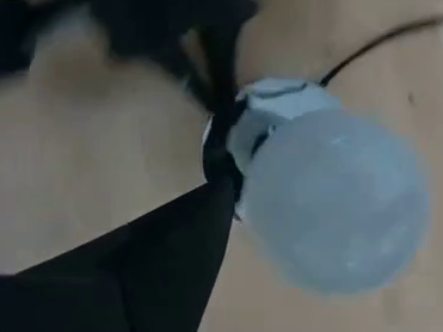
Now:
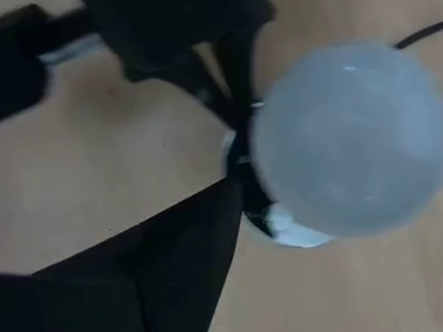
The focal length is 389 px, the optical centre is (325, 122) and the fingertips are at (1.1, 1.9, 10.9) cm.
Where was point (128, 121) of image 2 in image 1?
[105, 103]
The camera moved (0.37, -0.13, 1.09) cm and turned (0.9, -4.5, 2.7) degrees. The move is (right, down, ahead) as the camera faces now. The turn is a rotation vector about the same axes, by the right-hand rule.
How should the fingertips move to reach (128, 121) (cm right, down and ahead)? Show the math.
Match in image 1: (105, 103)
Lens distortion: small
Corrected for the turn = (105, 103) rotated by (-0.9, 4.5, -2.7) degrees = (143, 119)
Shift in x = 143 - 128 = 15 px
Pixels from centre = 143 - 325 = -182 px
Depth = (focal length * move right - pixels from centre * move ahead) / shift = (389 * 0.37 - (-182) * 1.09) / 15 = (143.93 - (-198.38)) / 15 = 342.31 / 15 = 22.8 cm
Right of the camera ≈ -11.7 cm
Down from the camera ≈ -0.1 cm
From the fingertips = (right, down, depth) - fingertips = (-11.7, -0.1, 22.8) - (1.1, 1.9, 10.9) = (-12.8, -2.0, 11.9) cm
Between the fingers? no
